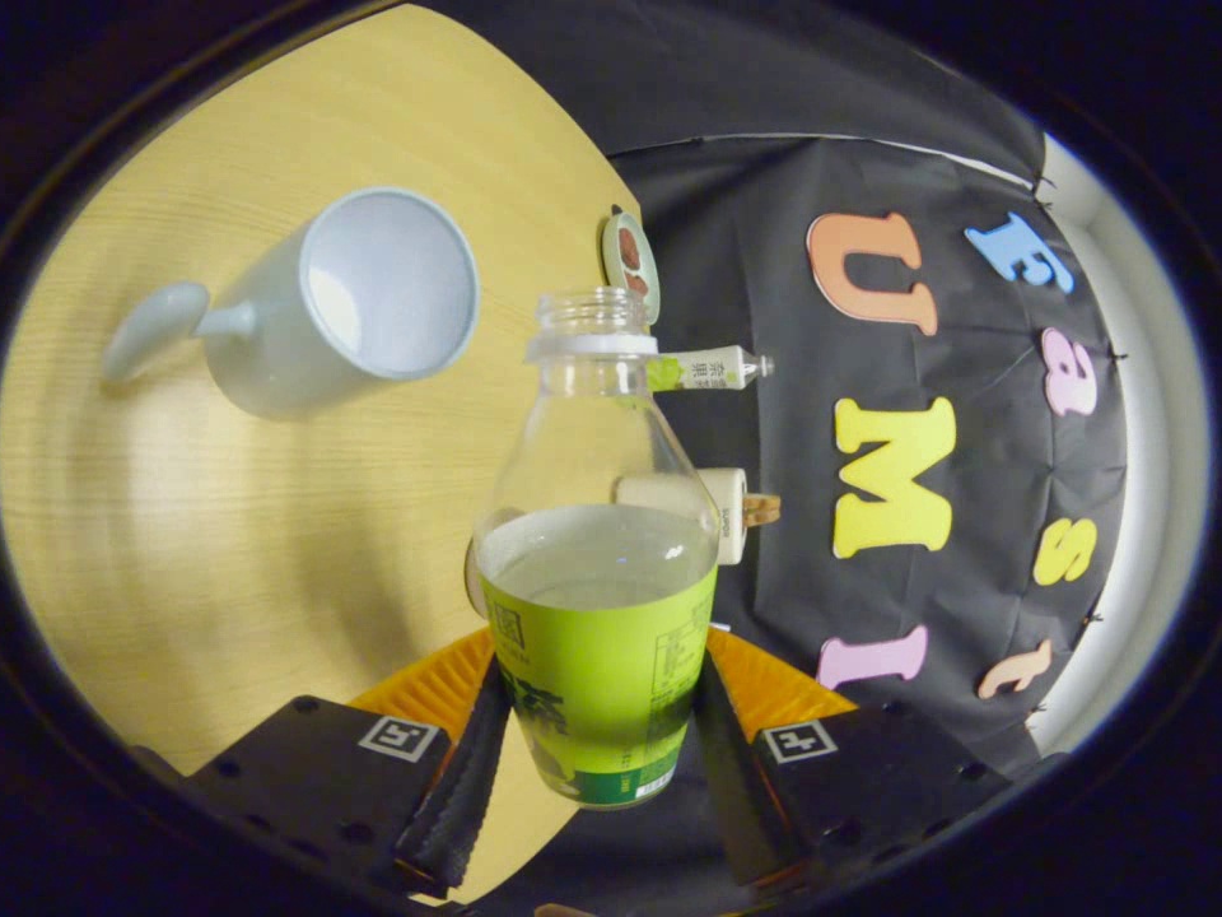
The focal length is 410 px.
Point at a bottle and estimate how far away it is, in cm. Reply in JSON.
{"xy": [592, 562], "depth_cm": 9.2}
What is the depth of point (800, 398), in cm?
69.6
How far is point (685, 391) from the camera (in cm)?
75.7
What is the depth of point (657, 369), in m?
0.520
